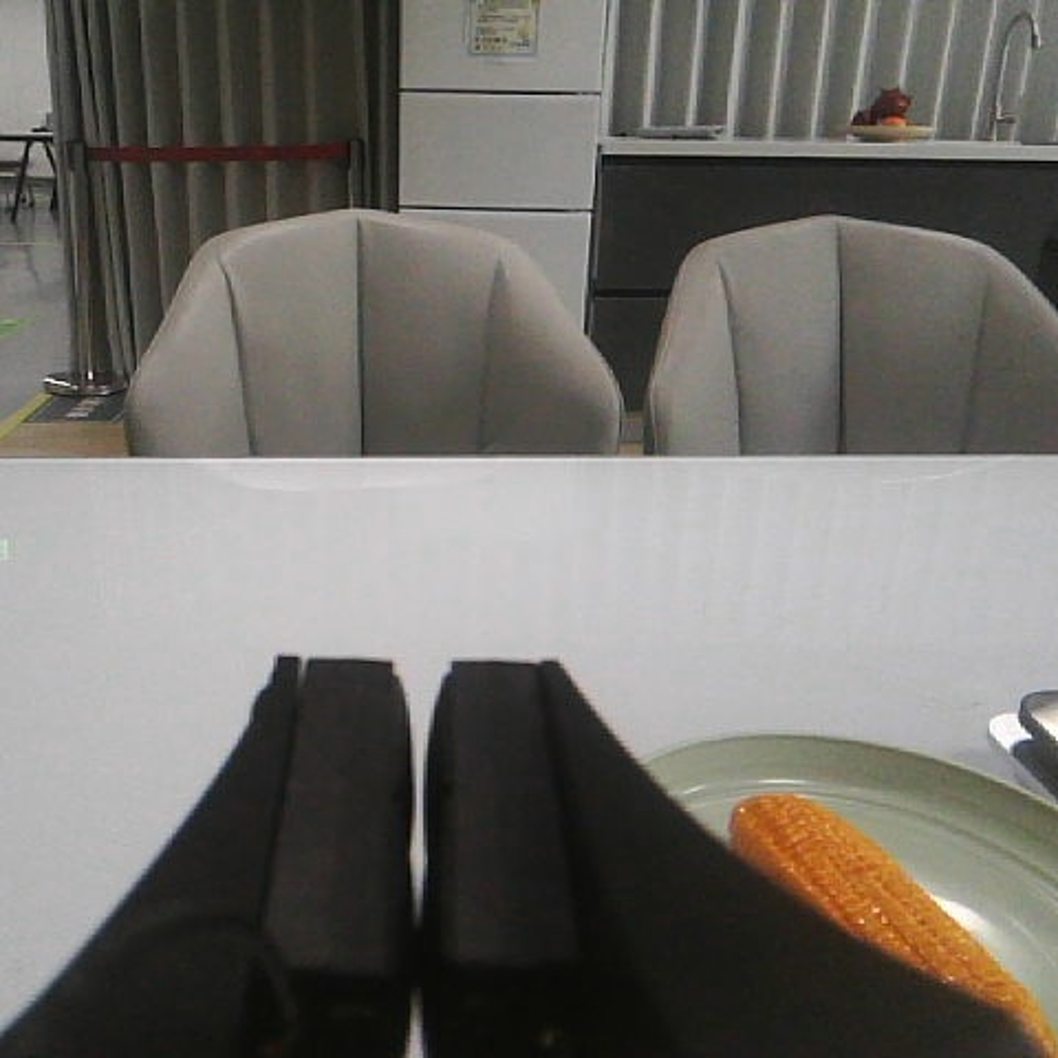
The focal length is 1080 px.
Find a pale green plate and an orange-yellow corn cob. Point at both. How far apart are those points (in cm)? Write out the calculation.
Pale green plate: pixel (1032, 880), depth ~ 38.7 cm
Orange-yellow corn cob: pixel (787, 836), depth ~ 36.4 cm
Gap across the image ~ 9.7 cm
Depth gap = 38.7 - 36.4 = 2.3 cm
Distance = sqrt(gap across the image**2 + depth gap**2) = sqrt(9.7**2 + 2.3**2) = 10.0 cm
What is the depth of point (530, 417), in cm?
110.2
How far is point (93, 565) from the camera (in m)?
0.67
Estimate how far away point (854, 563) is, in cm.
68.7
